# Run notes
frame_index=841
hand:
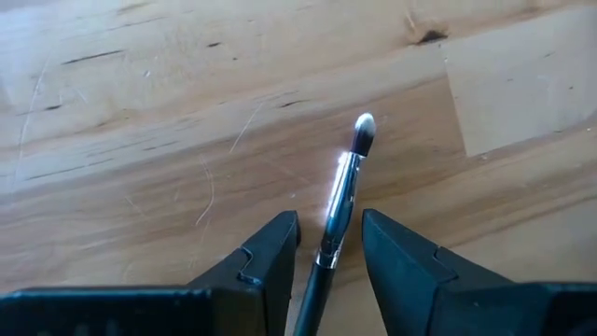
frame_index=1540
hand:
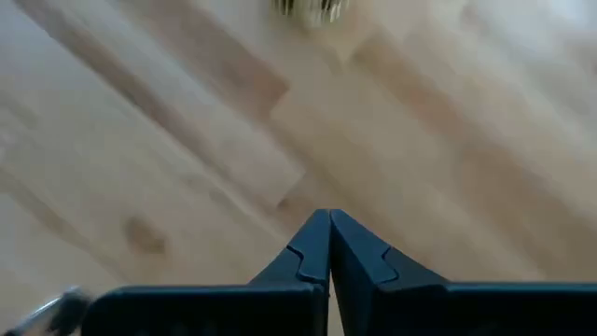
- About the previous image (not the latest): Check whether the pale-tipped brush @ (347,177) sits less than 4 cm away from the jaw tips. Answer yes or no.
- yes
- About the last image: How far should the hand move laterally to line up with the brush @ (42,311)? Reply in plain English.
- 18.1 cm left, approximately.
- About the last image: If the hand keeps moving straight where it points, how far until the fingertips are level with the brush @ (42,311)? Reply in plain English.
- Looks like 5.3 cm.
